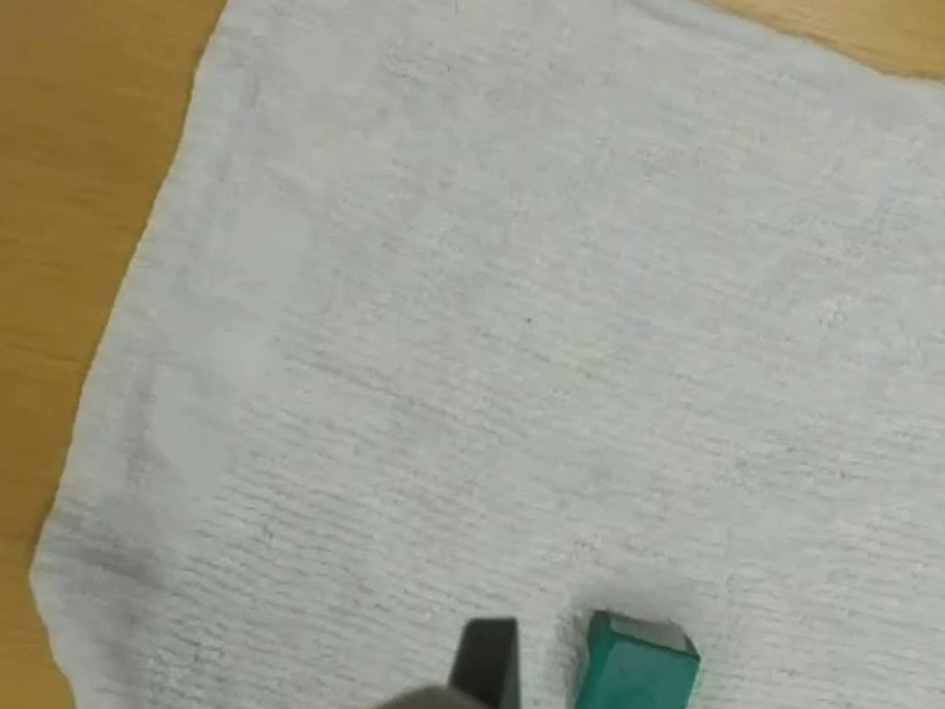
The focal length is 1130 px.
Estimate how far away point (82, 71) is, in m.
0.34
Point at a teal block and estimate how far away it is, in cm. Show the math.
Pixel: (633, 685)
Edges: (581, 668), (691, 691)
Size in pixels = sqrt((691 - 581)^2 + (691 - 668)^2) = 112 px
True size ≈ 3.6 cm
Depth = focal length * true size / size in pixels = 1130 * 3.6 / 112 = 36.3 cm
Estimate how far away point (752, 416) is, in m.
0.37
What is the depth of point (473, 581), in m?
0.38
